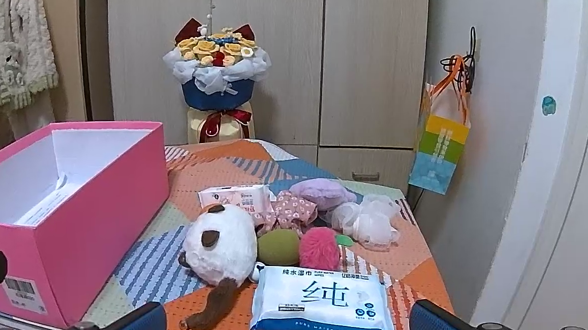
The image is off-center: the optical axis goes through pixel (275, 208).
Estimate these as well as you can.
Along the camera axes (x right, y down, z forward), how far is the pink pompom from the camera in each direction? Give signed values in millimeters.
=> (33, 29, 363)
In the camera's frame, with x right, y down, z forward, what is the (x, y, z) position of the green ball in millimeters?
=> (-7, 29, 388)
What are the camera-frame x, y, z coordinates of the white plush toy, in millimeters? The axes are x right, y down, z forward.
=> (-57, 24, 347)
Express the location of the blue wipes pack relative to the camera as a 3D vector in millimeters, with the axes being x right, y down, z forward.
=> (32, 72, 321)
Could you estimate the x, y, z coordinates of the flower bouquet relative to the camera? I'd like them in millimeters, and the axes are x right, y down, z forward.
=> (-173, -388, 884)
